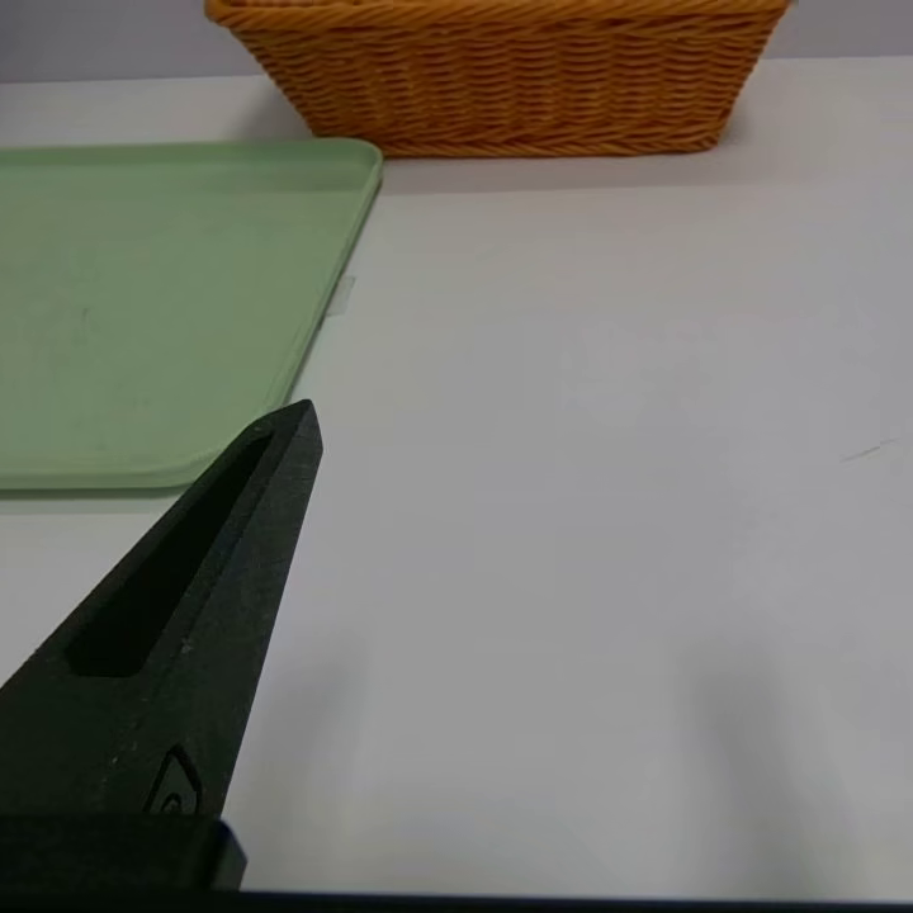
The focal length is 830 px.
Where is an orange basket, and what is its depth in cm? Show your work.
Pixel: (434, 77)
Edge pixels: (273, 78), (746, 78)
Size in pixels = 746 - 273 = 473 px
Actual size ≈ 23.9 cm
Depth = focal length * actual size / size in pixels = 830 * 23.9 / 473 = 41.9 cm
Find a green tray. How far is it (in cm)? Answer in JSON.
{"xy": [33, 312], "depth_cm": 33.9}
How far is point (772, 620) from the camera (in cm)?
21.8
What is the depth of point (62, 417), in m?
0.29
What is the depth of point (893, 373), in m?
0.30
